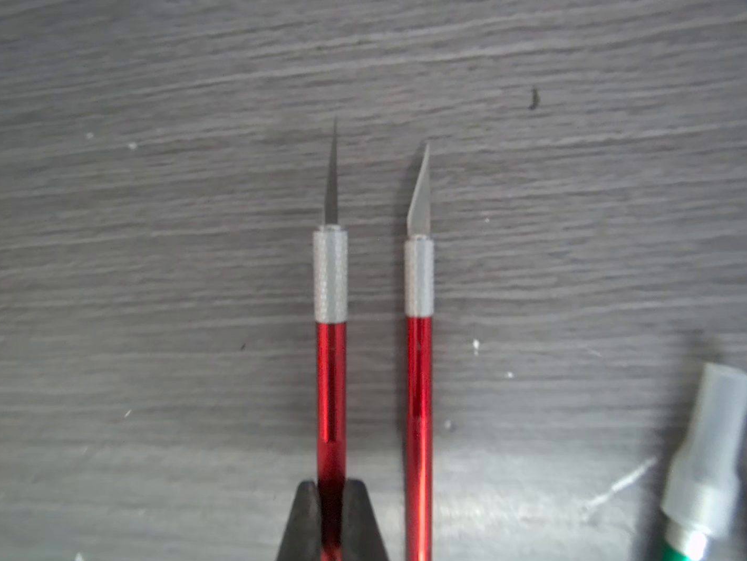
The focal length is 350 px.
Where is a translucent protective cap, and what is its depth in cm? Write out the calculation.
Pixel: (703, 486)
Opposite edges: (692, 530), (731, 367)
Size in the image = sqrt((731 - 692)^2 + (530 - 367)^2) = 168 px
Physical size: about 4.1 cm
Depth = focal length * physical size / size in the image = 350 * 4.1 / 168 = 8.5 cm
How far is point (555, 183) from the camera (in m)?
0.094
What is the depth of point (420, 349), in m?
0.099
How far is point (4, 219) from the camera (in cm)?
11.6
